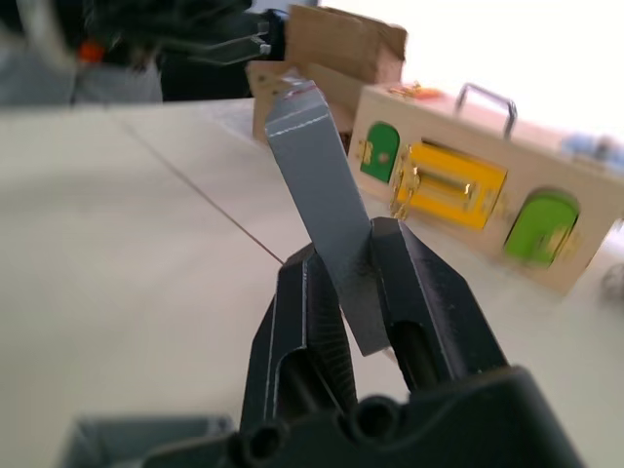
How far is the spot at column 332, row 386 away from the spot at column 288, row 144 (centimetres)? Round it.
5
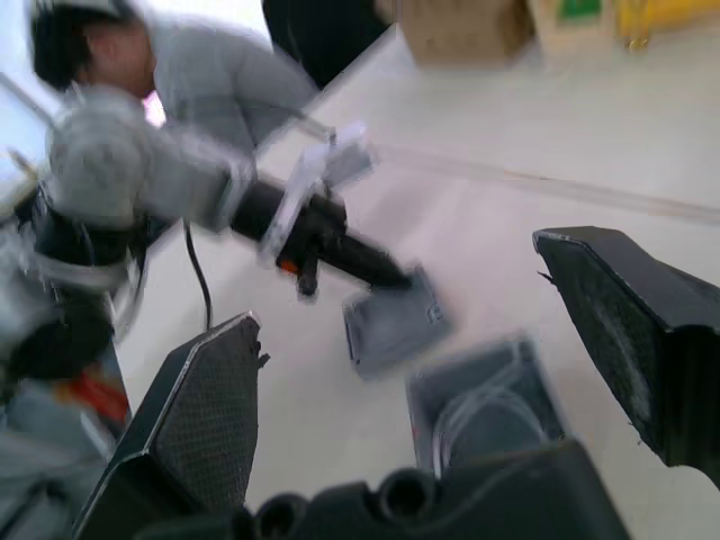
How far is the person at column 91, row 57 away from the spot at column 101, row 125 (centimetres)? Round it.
78
